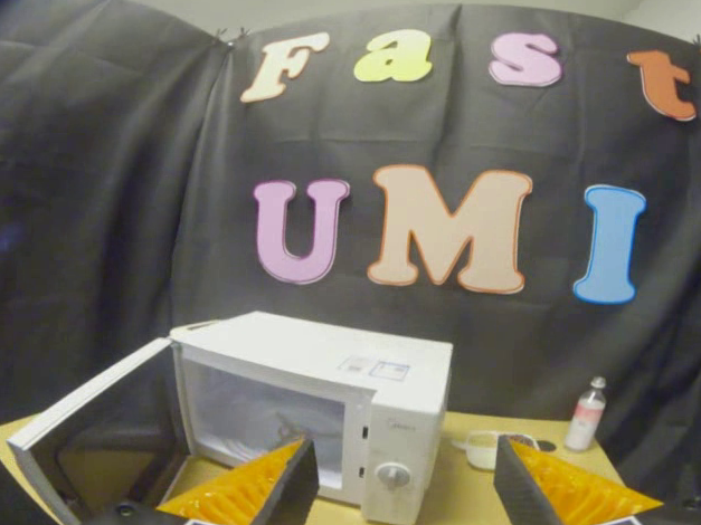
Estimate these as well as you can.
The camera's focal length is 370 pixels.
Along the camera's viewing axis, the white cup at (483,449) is 22.7in out.
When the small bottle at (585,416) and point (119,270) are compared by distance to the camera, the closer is the small bottle at (585,416).
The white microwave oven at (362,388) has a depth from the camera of 16.2in.
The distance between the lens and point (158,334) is 44.1in.
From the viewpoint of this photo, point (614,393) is 25.0in away.
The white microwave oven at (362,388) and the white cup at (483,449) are 14.8in apart.
